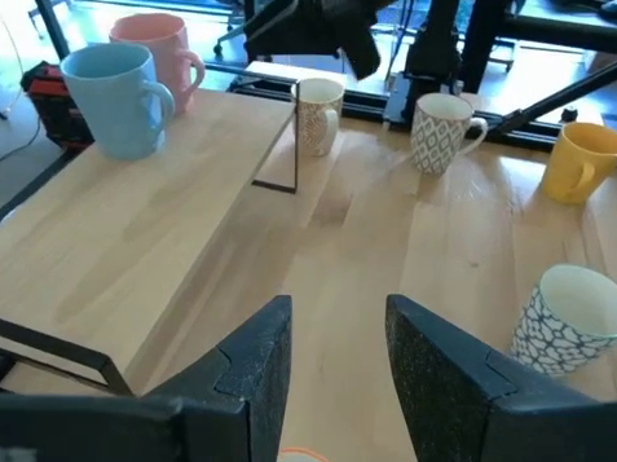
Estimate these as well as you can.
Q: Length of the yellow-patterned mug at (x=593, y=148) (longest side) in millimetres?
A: 121 millimeters
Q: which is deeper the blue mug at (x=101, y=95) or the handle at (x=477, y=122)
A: the handle
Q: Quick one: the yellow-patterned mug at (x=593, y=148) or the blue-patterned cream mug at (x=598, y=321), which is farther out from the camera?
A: the yellow-patterned mug
